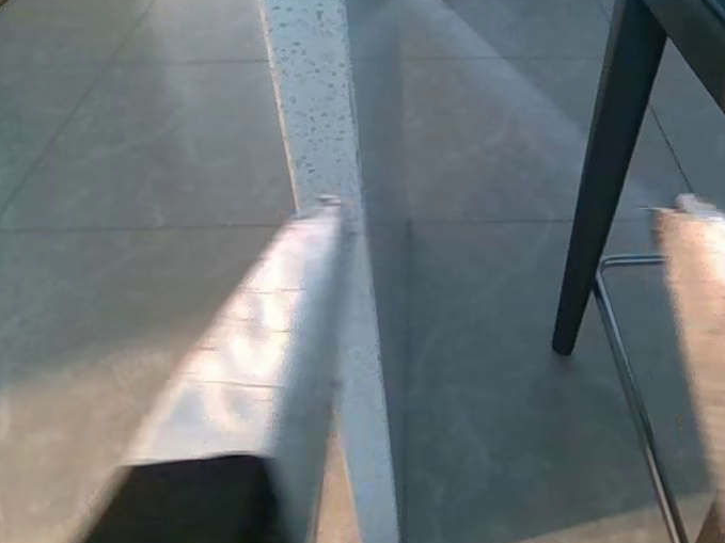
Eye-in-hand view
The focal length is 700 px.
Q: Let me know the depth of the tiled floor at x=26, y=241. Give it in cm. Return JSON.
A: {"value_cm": 117.1}
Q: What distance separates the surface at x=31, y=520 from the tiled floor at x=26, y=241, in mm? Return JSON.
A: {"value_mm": 513}
